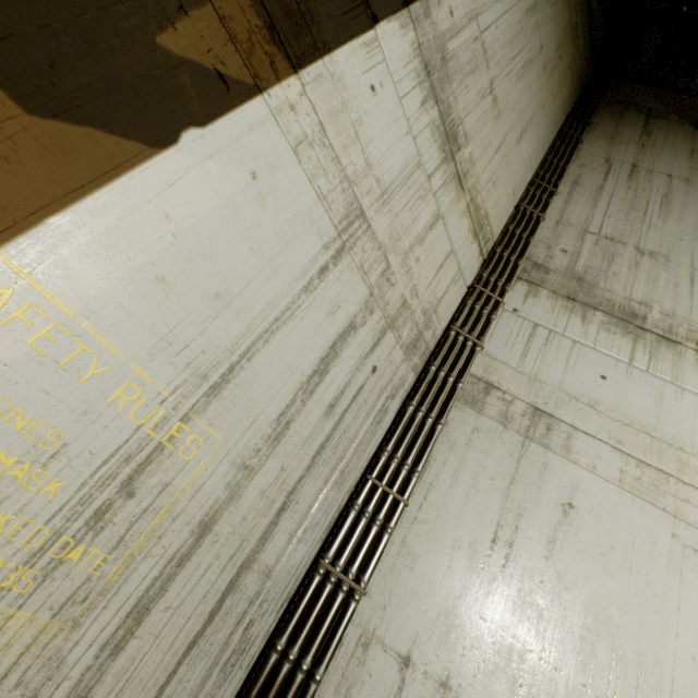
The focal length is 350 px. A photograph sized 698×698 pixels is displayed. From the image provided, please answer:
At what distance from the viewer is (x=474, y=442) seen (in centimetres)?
256

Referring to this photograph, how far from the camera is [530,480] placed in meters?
2.43

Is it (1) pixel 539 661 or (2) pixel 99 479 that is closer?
(2) pixel 99 479

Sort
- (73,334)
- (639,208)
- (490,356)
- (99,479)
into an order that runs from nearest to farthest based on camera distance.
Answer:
(73,334), (99,479), (490,356), (639,208)

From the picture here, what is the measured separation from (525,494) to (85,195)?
2.85 meters

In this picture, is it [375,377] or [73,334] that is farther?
[375,377]

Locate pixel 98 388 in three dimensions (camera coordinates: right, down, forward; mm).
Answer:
(-915, 145, 1275)

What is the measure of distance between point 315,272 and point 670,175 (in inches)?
210

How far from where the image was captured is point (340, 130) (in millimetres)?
2027

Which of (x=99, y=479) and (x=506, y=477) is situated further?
(x=506, y=477)

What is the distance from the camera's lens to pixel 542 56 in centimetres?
430

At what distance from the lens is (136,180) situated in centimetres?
132

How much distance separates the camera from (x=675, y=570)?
216cm

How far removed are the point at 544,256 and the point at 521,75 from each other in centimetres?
210

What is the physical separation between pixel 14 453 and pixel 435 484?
2.18m

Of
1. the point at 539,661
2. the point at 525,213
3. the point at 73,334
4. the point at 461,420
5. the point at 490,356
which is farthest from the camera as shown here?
the point at 525,213

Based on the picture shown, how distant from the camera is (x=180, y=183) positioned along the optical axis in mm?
1427

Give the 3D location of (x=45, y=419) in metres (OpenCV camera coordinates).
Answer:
(-1.02, 0.24, 1.17)

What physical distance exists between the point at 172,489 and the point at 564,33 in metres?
7.09

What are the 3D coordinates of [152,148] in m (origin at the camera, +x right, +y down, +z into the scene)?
(-0.76, -0.77, 1.34)

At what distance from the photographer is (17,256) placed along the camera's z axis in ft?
3.61

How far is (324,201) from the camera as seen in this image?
1977 mm

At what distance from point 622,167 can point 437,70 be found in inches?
135
